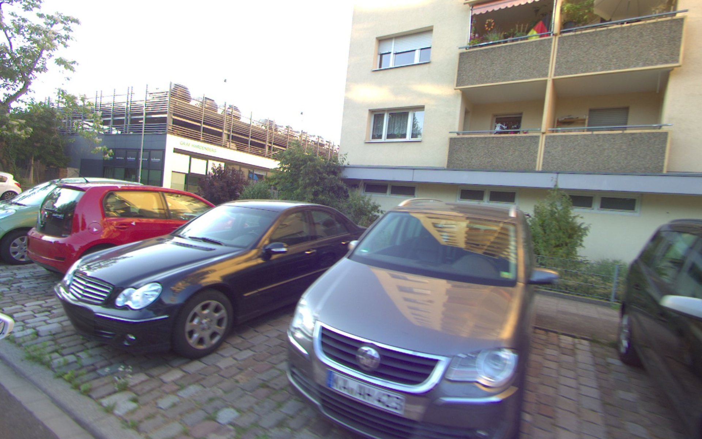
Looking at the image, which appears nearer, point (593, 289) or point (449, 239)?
point (449, 239)

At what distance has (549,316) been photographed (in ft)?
18.1

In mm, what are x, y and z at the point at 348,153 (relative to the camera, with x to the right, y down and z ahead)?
(-178, -3046, 15017)

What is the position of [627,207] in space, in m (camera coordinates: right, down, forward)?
(7.59, -0.58, 9.96)

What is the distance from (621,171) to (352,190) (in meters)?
8.90

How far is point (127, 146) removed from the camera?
3146cm

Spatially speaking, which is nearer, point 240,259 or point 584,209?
point 240,259

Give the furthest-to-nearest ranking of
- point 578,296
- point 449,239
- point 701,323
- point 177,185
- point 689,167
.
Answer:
point 177,185
point 689,167
point 578,296
point 449,239
point 701,323

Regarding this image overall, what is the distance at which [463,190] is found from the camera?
12.5m

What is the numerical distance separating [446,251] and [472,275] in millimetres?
1101

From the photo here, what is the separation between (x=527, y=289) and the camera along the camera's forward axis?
274 cm

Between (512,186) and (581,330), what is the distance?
6.52 meters

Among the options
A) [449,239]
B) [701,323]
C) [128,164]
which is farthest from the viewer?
[128,164]

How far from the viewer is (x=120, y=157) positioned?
32049 mm

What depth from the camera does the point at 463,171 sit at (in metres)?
11.6

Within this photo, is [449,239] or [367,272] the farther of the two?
[449,239]

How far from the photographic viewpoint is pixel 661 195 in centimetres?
949

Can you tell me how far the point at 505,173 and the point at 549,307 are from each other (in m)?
5.68

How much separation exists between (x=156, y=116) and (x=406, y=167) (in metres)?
31.1

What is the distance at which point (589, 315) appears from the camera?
5924mm

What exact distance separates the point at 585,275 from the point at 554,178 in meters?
3.46

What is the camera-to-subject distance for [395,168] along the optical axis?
45.3 feet

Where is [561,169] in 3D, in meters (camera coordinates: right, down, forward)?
(6.03, -1.65, 10.42)
